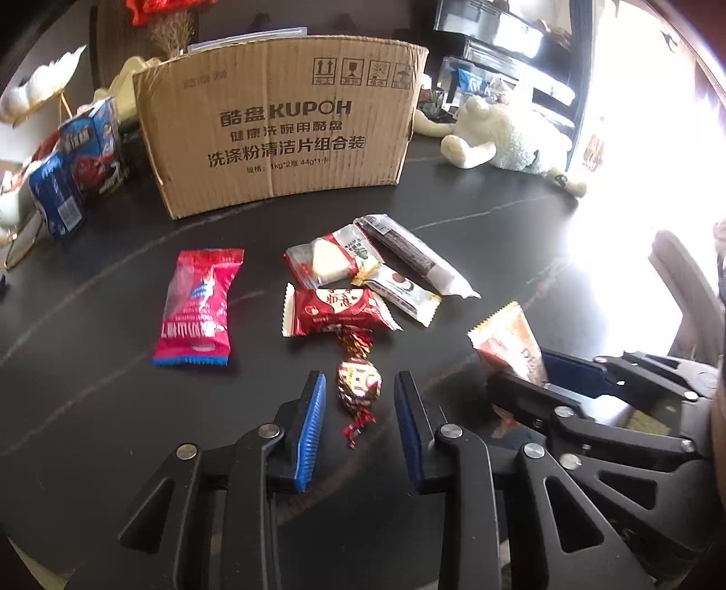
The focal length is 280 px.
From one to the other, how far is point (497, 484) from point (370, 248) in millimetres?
172

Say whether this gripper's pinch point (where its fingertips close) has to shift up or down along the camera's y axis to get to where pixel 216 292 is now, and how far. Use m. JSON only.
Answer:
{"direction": "up", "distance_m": 0.045}

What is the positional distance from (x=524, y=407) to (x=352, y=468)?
8.7cm

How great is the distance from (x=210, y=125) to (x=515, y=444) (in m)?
0.302

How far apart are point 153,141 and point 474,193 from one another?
1.085 ft

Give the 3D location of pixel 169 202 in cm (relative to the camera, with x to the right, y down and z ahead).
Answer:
(-17.1, -9.5, 19.4)

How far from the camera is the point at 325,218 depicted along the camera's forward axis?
228 millimetres

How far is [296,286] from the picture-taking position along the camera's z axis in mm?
184

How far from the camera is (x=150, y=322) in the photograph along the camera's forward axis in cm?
15.5

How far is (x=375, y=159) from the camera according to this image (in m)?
0.235

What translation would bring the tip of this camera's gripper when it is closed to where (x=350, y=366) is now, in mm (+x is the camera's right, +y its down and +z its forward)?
(-4, -5, 8)

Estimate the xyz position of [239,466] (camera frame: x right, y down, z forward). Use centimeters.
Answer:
(-3.2, 4.3, 6.1)

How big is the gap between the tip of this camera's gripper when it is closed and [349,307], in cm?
4.4

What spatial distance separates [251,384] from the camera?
0.143 meters

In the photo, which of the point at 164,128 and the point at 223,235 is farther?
the point at 223,235

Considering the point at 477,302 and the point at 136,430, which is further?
the point at 477,302

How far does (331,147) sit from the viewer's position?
0.693ft

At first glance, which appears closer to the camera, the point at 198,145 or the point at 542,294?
the point at 198,145

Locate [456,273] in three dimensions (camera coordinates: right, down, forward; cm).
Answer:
(6.7, -2.4, 18.2)

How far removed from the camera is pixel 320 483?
0.117 m

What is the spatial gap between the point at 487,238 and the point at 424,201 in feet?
0.242

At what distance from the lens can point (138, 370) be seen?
135 mm

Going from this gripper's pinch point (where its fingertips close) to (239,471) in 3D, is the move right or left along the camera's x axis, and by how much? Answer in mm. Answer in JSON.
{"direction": "left", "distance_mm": 31}

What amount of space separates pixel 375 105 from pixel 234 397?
0.777 ft

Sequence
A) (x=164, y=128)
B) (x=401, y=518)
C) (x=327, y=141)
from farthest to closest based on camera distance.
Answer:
1. (x=327, y=141)
2. (x=164, y=128)
3. (x=401, y=518)

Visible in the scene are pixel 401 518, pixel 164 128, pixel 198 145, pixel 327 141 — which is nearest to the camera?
pixel 401 518

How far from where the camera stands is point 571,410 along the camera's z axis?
8.1cm
